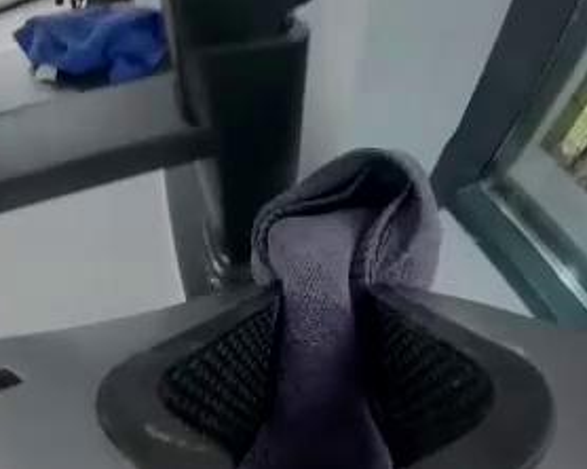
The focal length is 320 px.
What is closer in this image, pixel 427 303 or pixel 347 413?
pixel 427 303

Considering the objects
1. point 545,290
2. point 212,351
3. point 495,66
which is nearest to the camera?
point 212,351

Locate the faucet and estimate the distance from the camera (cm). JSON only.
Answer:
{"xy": [226, 94], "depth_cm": 9.6}

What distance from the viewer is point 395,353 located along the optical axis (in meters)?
0.097

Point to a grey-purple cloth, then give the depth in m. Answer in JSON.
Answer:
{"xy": [343, 220], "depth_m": 0.111}

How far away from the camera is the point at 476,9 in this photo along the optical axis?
0.257m

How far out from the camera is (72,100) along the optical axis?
109mm

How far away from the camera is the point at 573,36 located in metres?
0.308

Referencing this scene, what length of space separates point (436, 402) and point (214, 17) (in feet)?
0.395

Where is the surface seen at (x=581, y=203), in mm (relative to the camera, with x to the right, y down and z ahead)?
(528, -19, 463)

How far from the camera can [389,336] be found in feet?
0.324

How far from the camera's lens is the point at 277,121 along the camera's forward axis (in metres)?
0.114

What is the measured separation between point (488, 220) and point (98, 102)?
0.647 meters

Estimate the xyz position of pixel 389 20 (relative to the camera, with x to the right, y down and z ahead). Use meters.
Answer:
(0.088, -0.194, 0.239)

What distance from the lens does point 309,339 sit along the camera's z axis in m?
0.107

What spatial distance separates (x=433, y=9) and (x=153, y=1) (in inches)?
69.15

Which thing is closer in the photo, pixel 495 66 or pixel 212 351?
pixel 212 351

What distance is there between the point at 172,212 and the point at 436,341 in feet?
0.652

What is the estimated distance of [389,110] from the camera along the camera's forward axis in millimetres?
353
